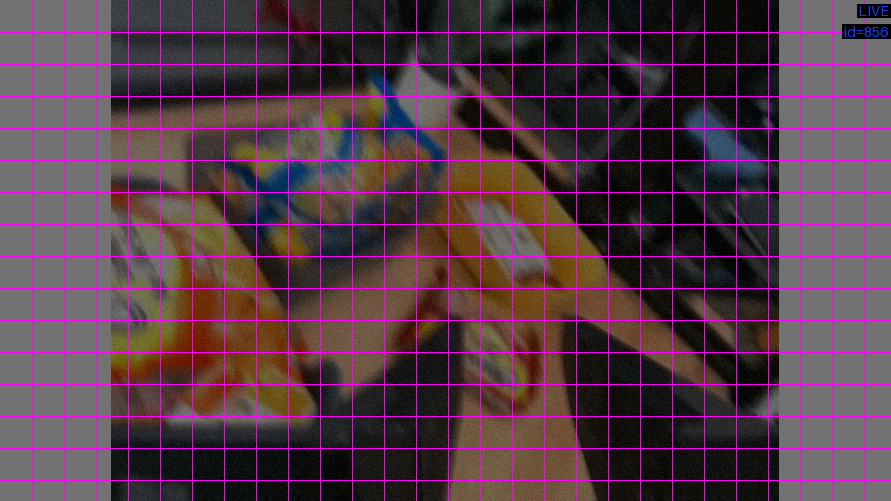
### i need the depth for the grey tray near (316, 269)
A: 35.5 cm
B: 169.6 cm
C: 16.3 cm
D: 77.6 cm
A

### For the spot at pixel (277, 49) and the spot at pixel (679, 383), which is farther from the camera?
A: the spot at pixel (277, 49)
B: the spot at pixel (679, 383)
A

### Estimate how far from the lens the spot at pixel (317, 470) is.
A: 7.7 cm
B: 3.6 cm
B

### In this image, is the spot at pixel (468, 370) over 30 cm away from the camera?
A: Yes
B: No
A

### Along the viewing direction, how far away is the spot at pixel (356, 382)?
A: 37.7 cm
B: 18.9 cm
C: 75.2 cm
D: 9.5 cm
A

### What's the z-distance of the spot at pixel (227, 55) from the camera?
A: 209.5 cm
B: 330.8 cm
A

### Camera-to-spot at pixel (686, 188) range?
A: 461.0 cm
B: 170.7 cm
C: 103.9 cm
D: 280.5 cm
C

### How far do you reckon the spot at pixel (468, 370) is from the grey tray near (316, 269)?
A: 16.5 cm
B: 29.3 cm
A

